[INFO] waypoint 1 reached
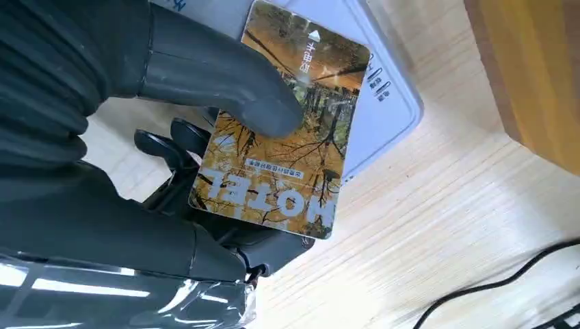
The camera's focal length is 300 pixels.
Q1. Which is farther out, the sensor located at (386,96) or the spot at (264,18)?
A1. the sensor located at (386,96)

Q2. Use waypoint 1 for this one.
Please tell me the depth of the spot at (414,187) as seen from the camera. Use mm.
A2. approx. 211 millimeters

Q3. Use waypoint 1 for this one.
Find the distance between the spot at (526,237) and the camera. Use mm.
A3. approx. 254 millimeters

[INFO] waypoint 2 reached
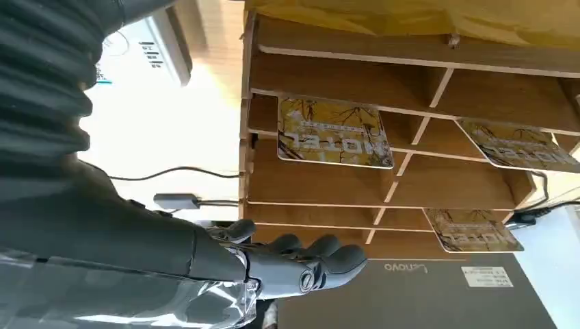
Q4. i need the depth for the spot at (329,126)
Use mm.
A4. approx. 143 millimeters

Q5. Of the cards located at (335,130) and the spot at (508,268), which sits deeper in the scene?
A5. the spot at (508,268)

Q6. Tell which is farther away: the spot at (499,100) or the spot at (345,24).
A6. the spot at (499,100)

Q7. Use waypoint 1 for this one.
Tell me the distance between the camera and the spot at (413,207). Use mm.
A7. approx. 221 millimeters

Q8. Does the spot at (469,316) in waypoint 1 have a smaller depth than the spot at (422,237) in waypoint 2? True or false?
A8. false

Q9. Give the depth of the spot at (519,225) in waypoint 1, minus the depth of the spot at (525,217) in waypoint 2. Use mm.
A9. -323 millimeters

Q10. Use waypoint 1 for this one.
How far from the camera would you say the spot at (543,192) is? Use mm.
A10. approx. 229 millimeters

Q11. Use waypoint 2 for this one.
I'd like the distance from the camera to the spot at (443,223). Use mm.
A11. approx. 202 millimeters

